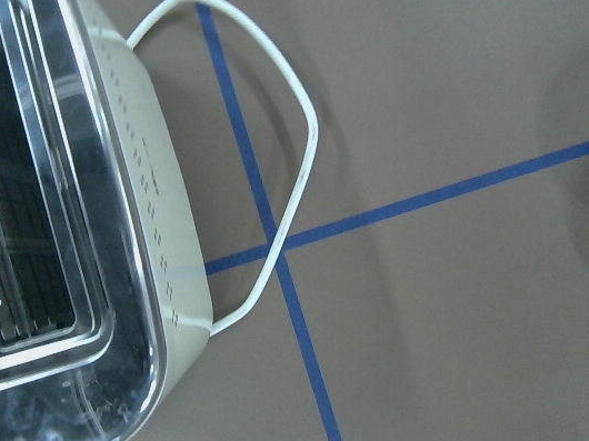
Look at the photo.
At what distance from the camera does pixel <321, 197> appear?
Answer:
40.0 centimeters.
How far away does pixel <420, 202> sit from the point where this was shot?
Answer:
40.1 centimeters.
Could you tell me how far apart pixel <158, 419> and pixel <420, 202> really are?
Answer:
26.1 centimeters.
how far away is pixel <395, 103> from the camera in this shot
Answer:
40.6 centimeters.
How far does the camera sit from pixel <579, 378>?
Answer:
39.4 centimeters.
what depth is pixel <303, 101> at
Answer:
38.1 centimeters.
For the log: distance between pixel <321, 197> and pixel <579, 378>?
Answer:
24.1 centimeters.
